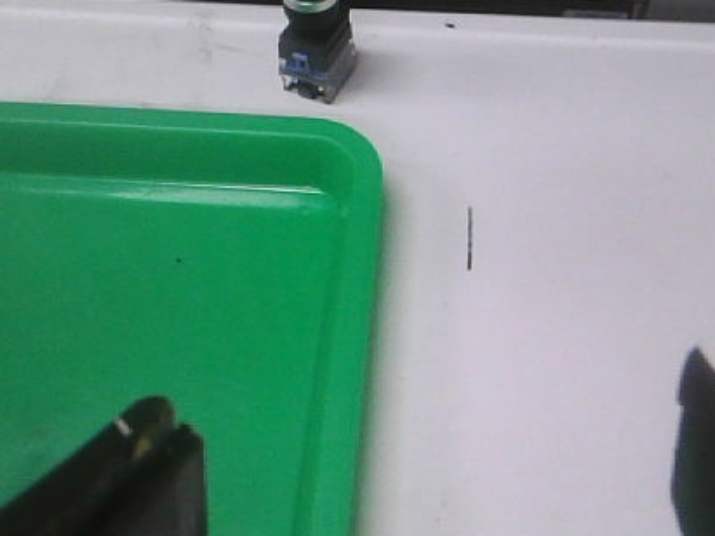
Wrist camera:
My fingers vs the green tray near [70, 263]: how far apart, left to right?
Around 165 millimeters left.
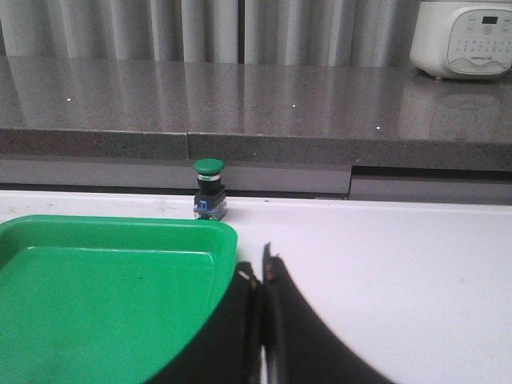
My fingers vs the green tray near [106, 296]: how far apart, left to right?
Around 142 millimeters left.
